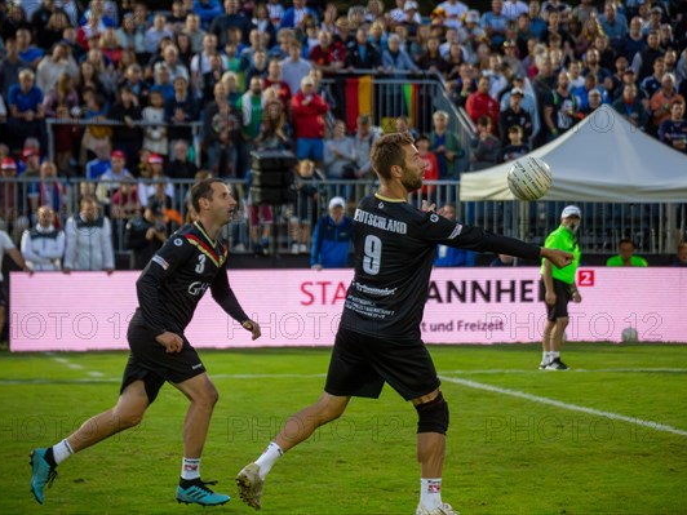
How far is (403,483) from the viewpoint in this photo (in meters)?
9.25

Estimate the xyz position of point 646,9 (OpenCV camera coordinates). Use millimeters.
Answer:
(6516, -5335, 27260)

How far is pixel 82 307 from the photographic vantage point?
18939 mm

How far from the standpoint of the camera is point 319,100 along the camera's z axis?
22.3 m

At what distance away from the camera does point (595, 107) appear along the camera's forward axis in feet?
78.5

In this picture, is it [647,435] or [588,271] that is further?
[588,271]

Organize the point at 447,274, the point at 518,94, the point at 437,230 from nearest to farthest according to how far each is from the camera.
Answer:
the point at 437,230, the point at 447,274, the point at 518,94

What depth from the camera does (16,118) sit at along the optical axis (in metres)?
21.6

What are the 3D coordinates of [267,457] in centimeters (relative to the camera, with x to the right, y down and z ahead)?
(-48, 126, 800)

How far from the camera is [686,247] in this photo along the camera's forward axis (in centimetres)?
2111

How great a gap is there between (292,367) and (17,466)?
23.5 feet

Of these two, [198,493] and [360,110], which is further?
[360,110]

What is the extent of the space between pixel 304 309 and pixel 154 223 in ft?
9.32

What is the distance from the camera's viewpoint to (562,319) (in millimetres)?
15955

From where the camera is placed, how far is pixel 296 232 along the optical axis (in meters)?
21.9

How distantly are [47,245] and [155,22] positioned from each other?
5.63 meters

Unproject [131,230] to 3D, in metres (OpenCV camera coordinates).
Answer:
(-3.36, -0.43, 20.09)

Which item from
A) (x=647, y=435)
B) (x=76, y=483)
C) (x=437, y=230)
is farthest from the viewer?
(x=647, y=435)

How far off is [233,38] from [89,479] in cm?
1496

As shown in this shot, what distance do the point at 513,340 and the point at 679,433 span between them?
8530mm

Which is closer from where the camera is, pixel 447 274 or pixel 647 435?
pixel 647 435

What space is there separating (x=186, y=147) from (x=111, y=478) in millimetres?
12910

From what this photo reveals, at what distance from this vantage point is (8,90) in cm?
2184
